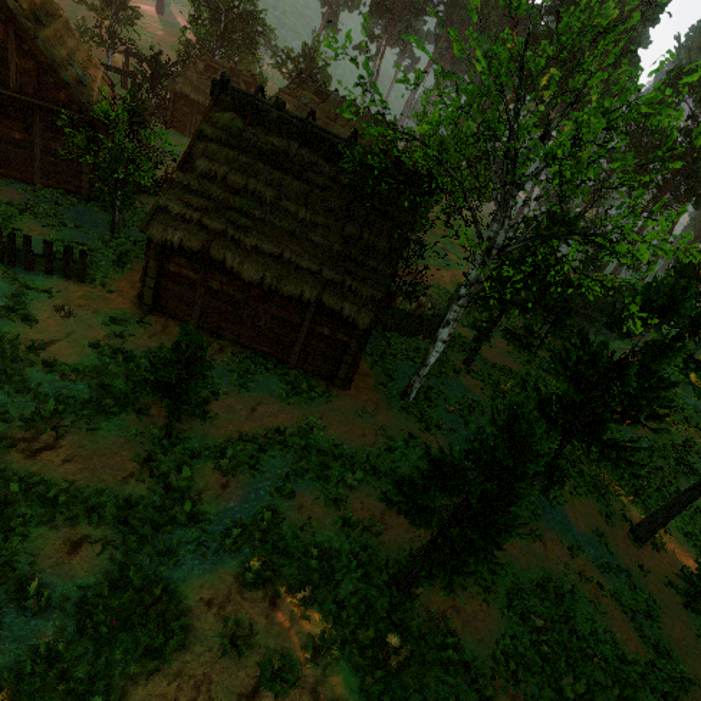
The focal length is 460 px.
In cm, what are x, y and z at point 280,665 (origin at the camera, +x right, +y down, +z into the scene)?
(-138, 630, 875)

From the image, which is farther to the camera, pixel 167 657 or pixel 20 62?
pixel 20 62

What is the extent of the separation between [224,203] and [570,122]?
11.2 meters

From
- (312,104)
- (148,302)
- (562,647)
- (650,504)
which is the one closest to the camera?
(562,647)

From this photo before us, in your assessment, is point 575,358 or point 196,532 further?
point 575,358

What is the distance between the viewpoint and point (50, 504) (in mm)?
10097

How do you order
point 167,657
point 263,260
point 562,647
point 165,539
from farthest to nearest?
point 263,260, point 562,647, point 165,539, point 167,657

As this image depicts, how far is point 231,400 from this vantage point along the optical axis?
15.5 m

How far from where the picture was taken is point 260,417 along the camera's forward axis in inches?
600

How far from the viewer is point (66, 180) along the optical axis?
24.2 m

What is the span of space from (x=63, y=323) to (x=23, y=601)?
32.3 ft

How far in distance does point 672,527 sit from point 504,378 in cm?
1091

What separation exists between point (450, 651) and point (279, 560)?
4.55m

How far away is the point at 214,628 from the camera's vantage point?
8.98 m

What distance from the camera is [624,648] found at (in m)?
12.3

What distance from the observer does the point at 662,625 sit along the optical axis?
14.6m

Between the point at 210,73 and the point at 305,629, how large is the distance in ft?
146

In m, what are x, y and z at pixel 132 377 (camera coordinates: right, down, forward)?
(-6.69, 0.90, 14.74)

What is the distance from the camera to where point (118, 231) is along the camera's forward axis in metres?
23.2

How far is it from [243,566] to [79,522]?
11.9 ft

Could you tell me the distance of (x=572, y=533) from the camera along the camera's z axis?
16101 mm

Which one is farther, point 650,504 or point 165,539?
point 650,504

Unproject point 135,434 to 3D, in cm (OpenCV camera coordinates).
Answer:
(-583, 236, 1285)
